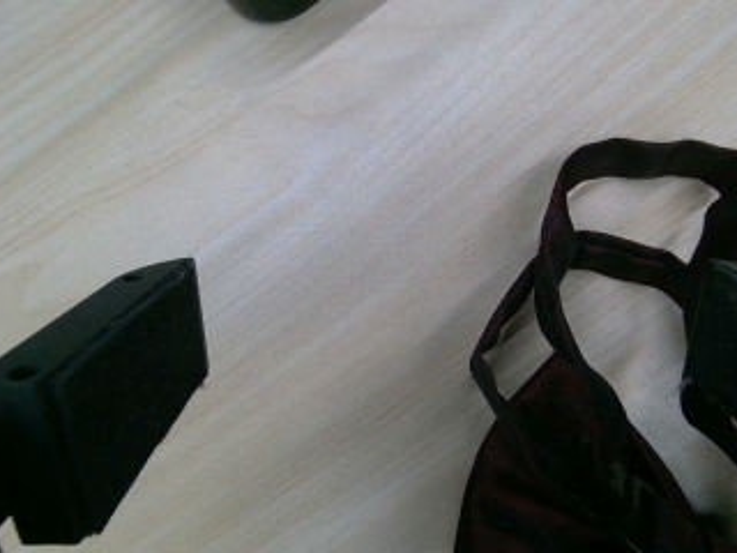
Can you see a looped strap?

Yes.

